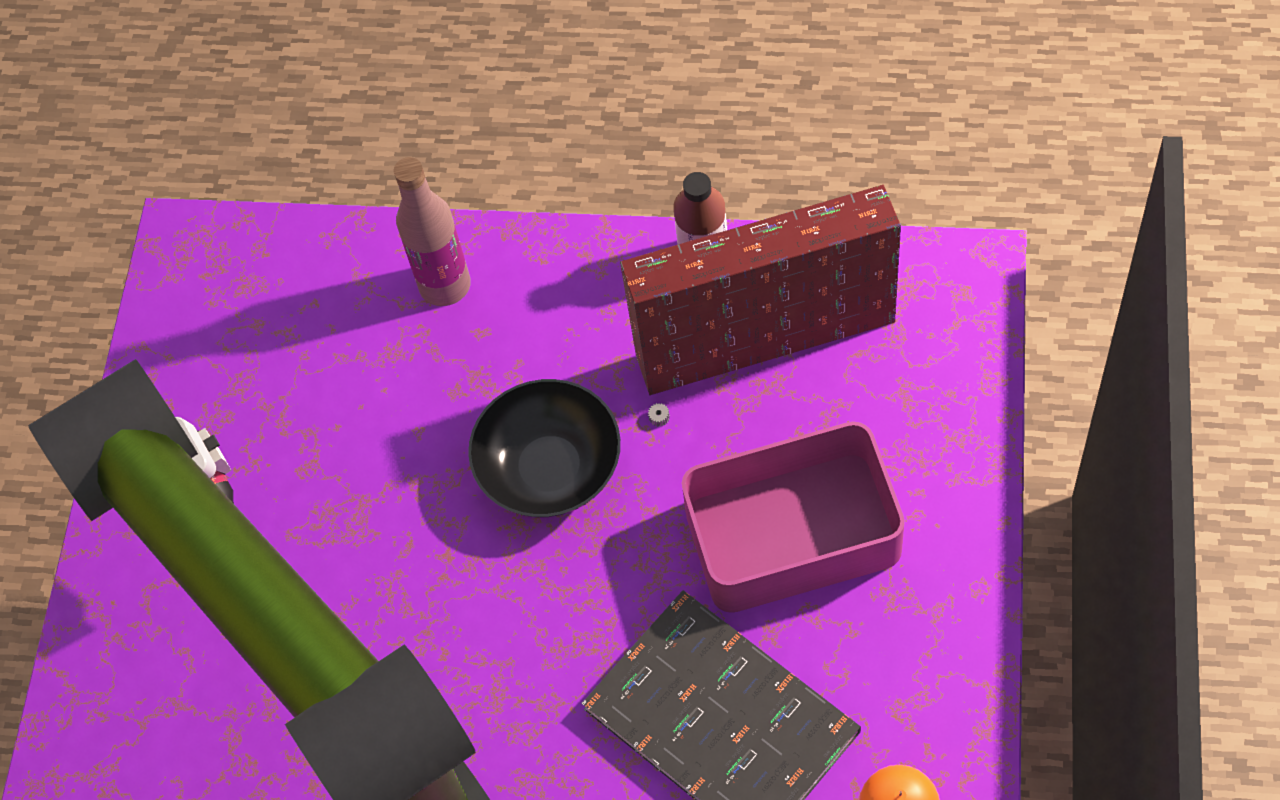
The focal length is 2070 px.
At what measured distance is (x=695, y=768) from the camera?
203.4 centimetres

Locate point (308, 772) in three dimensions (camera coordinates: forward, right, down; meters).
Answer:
(2.084, -0.334, 0.376)

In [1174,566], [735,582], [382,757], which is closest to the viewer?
[382,757]

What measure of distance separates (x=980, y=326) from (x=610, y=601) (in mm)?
509

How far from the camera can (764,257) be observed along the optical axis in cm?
208.5

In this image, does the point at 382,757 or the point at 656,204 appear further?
the point at 656,204

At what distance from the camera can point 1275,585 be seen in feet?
9.349

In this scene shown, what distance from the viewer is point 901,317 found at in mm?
2270

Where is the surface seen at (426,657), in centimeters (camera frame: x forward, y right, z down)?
(213.1, -22.0, 26.5)

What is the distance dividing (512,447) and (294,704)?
0.680 metres

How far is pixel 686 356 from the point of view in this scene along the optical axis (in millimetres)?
2197

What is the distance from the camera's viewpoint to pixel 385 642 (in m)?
2.142

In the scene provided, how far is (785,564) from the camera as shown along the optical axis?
2143mm

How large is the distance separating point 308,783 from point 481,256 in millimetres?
631

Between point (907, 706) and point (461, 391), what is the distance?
59.7cm

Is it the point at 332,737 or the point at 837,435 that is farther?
the point at 837,435

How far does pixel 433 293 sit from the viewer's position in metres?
2.300

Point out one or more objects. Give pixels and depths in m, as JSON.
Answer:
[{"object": "bottle", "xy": [429, 238], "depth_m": 2.200}, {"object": "bowl", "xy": [544, 448], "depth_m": 2.226}]
